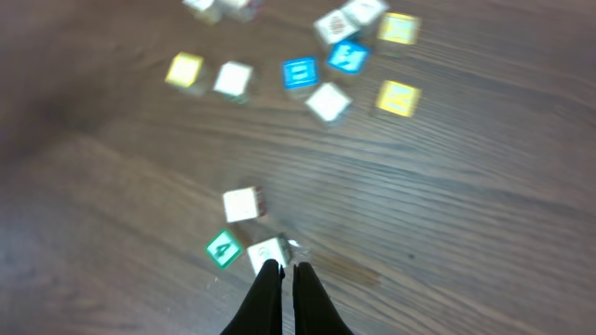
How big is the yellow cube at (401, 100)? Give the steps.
Actual span ≈ 3.4 cm
Opposite edges: (379, 94), (415, 104)
Apparent span = √((415 - 379)² + (104 - 94)²) = 37 px
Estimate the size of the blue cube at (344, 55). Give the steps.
Actual span ≈ 3.4 cm
Opposite edges: (332, 51), (363, 63)
Apparent span = √((363 - 332)² + (63 - 51)²) = 33 px
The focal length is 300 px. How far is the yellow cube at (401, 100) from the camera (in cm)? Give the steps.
Depth = focal length × actual span / apparent span = 300 × 3.4 / 37 = 27.6 cm
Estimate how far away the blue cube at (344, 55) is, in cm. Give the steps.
Depth = focal length × actual span / apparent span = 300 × 3.4 / 33 = 30.9 cm
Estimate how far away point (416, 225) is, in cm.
29.7
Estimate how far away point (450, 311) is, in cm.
28.3
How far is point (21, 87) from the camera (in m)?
0.388
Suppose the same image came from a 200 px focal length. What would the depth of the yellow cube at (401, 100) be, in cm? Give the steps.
Depth = focal length × actual span / apparent span = 200 × 3.4 / 37 = 18.4 cm
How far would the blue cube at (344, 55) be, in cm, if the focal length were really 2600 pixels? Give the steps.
Depth = focal length × actual span / apparent span = 2600 × 3.4 / 33 = 267.9 cm
